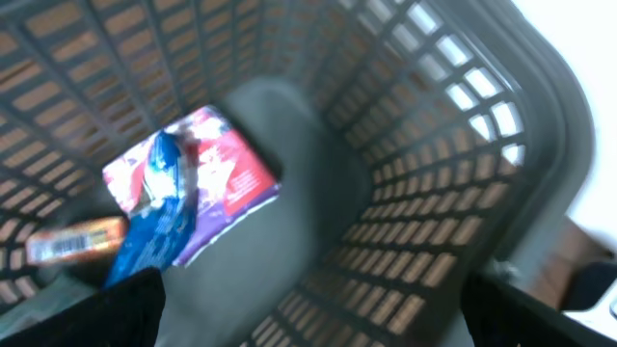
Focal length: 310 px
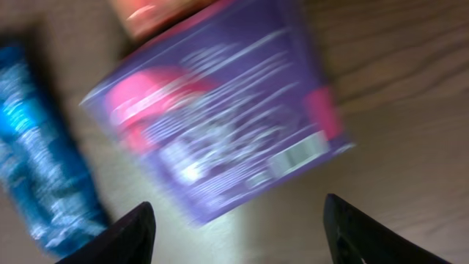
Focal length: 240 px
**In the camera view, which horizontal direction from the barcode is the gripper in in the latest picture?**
Left

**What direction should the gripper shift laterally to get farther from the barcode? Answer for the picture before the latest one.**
Right

